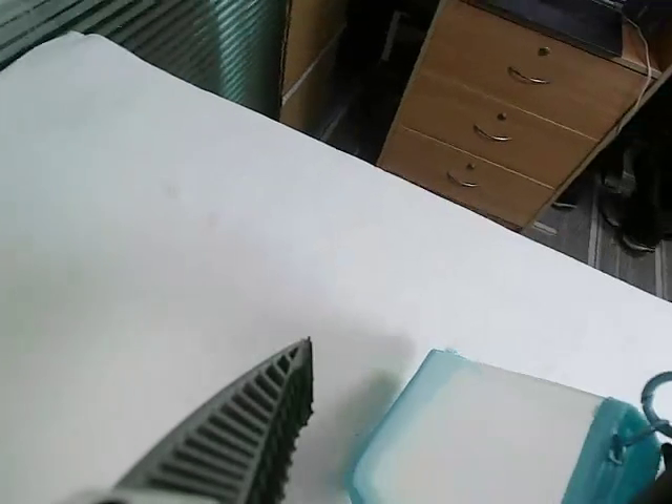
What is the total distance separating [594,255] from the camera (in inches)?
60.40

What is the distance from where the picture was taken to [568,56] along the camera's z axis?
1.095 metres

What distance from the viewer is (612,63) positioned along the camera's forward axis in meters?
1.064

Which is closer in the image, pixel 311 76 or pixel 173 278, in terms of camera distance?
pixel 173 278

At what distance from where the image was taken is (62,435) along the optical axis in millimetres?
349

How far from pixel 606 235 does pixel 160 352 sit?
1599mm

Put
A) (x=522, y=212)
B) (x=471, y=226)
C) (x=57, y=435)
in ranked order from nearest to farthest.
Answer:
(x=57, y=435), (x=471, y=226), (x=522, y=212)

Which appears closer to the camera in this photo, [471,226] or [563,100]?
[471,226]

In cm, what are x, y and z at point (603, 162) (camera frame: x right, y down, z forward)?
(100.6, -33.4, 179.2)

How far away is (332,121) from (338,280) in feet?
4.416

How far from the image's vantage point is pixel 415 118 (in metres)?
1.415

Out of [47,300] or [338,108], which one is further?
[338,108]

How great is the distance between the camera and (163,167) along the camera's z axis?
19.31 inches

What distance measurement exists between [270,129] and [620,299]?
41.4 centimetres

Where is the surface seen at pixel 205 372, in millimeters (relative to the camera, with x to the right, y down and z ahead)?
(-106, 99, 387)

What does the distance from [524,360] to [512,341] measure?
19 millimetres

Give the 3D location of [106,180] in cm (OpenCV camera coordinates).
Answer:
(-22.7, -7.0, 47.2)

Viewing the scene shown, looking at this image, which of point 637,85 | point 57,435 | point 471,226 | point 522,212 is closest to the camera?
point 57,435

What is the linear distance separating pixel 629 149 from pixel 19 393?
6.856 ft

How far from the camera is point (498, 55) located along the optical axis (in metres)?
1.170

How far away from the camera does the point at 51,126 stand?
1.634 feet

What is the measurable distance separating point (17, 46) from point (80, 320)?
15.58 inches

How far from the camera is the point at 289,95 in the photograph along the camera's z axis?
1.370 metres
